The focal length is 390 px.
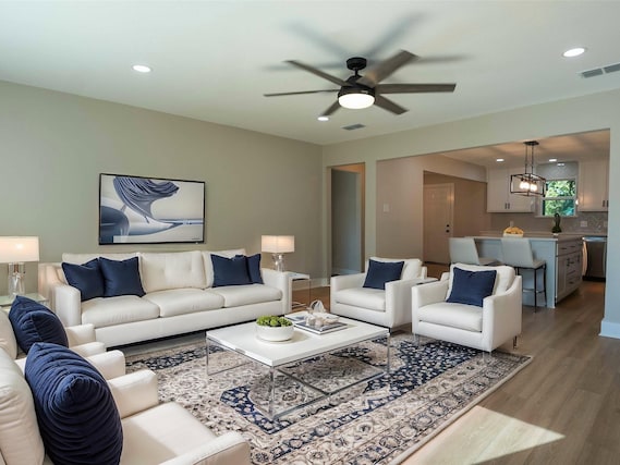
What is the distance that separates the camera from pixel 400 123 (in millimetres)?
5425

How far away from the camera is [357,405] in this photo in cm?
253

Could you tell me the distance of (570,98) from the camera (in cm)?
419

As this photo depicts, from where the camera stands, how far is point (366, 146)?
6363 millimetres

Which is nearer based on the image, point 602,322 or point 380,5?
point 380,5

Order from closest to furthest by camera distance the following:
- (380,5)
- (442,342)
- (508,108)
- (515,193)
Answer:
(380,5)
(442,342)
(508,108)
(515,193)

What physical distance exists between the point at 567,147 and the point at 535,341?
4670 mm

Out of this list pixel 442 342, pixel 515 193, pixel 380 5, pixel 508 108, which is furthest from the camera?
pixel 515 193

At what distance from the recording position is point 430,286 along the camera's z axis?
12.5 feet

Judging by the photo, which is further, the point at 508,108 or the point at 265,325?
the point at 508,108

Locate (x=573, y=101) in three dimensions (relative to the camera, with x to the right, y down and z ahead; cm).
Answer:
(292, -144, 417)

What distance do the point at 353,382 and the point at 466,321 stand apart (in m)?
1.18

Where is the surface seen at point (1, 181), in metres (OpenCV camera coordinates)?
(-3.10, -0.51, 3.99)

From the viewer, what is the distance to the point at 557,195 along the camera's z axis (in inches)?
339

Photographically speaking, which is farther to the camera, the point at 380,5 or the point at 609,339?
the point at 609,339

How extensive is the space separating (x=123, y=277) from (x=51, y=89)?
2.19 metres

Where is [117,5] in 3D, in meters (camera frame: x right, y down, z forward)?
(-1.25, -1.48, 2.56)

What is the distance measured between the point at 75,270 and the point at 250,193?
278 cm

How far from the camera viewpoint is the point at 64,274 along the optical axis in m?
3.67

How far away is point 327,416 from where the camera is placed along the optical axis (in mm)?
2398

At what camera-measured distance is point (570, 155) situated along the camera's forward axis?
7569 mm

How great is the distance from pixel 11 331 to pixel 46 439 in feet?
3.59

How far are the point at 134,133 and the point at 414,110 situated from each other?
3471 millimetres
